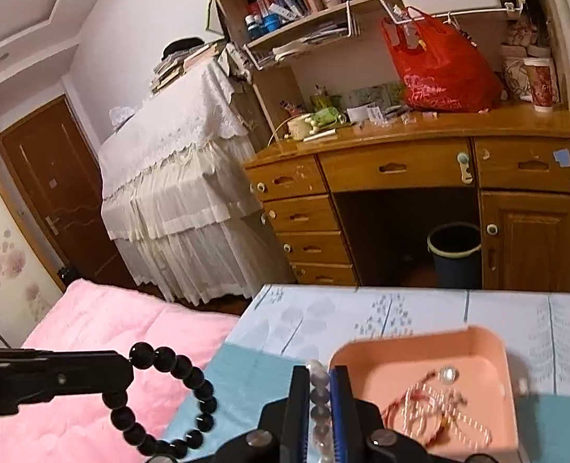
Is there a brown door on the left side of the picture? Yes, there is a brown door on the left.
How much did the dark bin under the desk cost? Can't tell from the photo
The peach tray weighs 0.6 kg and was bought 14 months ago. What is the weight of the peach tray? 0.6 kg
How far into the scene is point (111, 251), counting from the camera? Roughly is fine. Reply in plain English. 310 cm.
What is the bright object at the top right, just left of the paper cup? A red plastic bag
